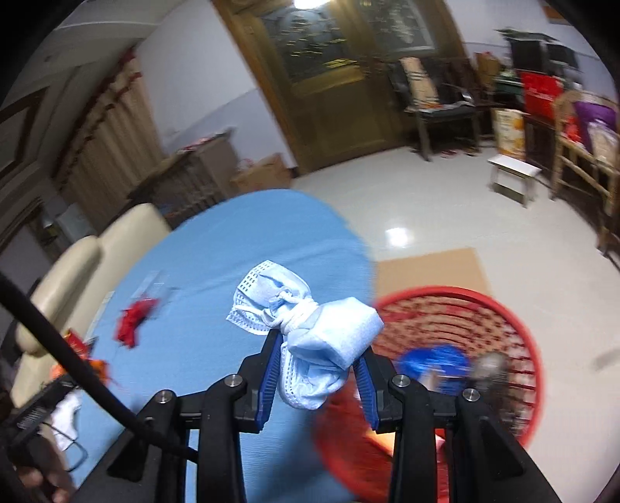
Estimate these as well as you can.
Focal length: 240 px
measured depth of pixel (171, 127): 2.12 m.
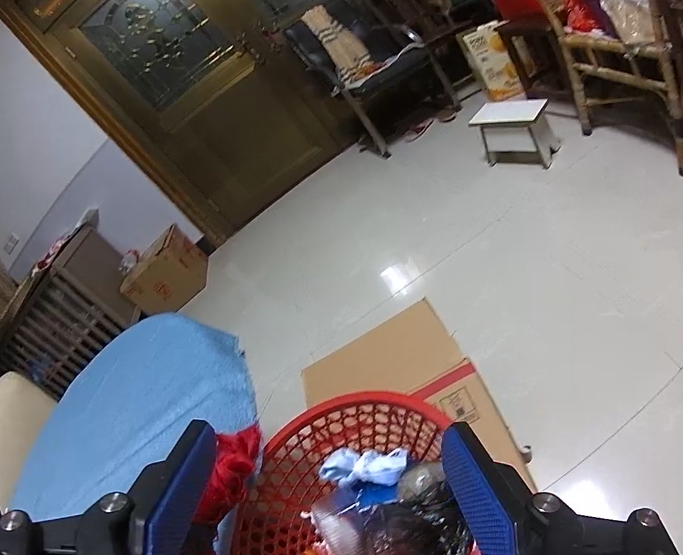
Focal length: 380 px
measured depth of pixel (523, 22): 1.28 m.
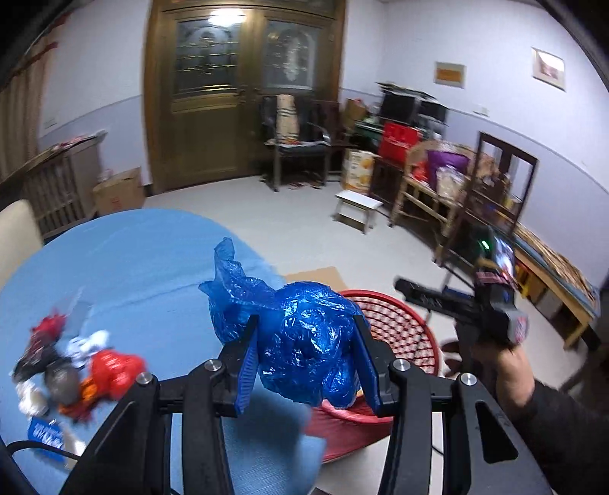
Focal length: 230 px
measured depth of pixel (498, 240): 0.20 m.
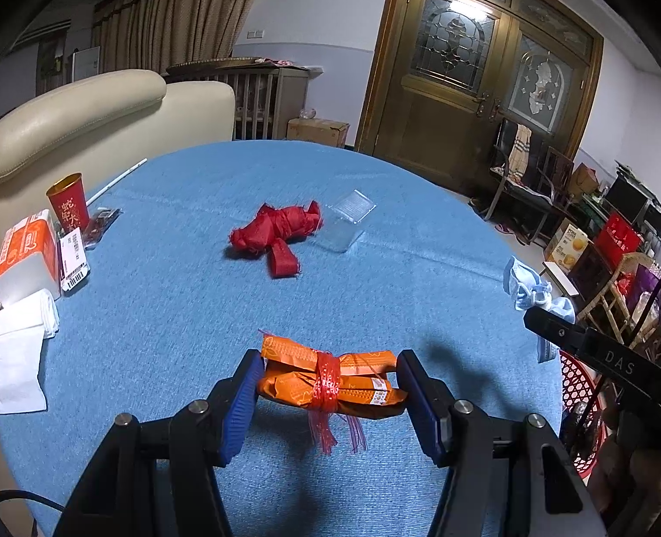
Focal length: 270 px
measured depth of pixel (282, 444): 0.16 m.
